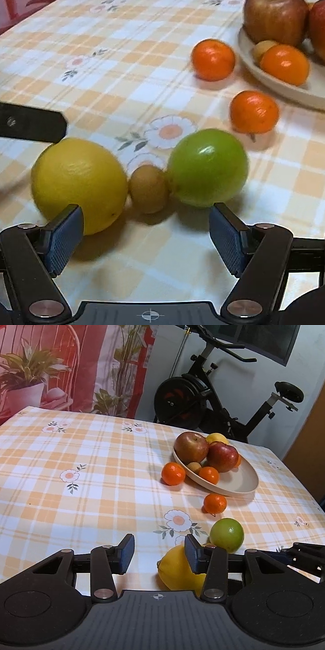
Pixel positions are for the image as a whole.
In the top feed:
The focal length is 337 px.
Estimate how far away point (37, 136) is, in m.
0.177
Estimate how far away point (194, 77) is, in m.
0.310
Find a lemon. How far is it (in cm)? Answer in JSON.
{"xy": [79, 182], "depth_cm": 15.8}
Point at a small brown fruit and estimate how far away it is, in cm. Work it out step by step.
Pixel: (148, 189)
Opposite edges: (141, 165), (156, 213)
Span in pixels = sqrt((156 - 141)^2 + (213 - 165)^2) = 50 px
Actual span: about 3.0 cm
Distance = focal length * actual span / span in pixels = 337 * 3.0 / 50 = 20.2 cm
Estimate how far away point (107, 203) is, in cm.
16.5
